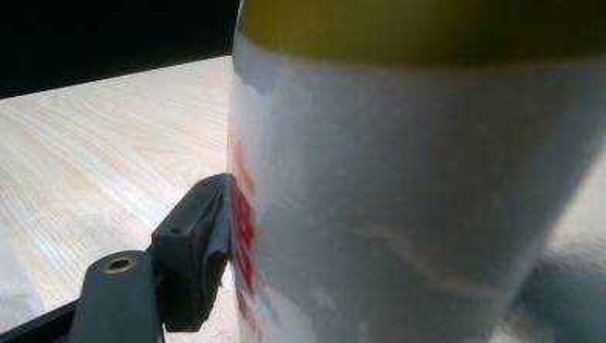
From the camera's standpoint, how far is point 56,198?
0.252 m

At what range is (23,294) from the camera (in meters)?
0.174

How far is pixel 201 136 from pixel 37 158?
15.0cm

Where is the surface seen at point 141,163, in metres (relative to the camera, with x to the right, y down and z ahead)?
(-0.144, -0.008, 0.299)

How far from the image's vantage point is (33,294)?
0.174m

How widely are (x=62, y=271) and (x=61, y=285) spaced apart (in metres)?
0.012

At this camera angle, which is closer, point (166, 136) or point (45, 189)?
point (45, 189)

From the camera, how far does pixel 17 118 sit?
1.305 feet

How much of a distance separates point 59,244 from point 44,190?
82 millimetres

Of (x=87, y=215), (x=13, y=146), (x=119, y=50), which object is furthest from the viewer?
(x=119, y=50)

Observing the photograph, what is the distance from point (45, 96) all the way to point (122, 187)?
324mm

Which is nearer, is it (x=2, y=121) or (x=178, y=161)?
(x=178, y=161)

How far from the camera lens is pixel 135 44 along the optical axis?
696mm

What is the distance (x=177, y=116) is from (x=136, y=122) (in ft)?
0.144

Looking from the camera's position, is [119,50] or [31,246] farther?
[119,50]

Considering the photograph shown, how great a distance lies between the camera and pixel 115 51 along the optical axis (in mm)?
664

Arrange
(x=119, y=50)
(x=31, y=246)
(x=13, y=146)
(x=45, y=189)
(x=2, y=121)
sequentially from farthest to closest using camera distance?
1. (x=119, y=50)
2. (x=2, y=121)
3. (x=13, y=146)
4. (x=45, y=189)
5. (x=31, y=246)

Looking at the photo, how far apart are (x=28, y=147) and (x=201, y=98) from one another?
0.196 m

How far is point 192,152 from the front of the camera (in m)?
0.314

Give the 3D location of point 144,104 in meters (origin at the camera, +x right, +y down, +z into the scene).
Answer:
(-0.205, -0.087, 0.434)

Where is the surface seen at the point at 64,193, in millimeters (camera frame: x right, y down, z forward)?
(-185, 17, 258)

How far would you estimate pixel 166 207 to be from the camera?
238mm

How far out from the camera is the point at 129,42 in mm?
683
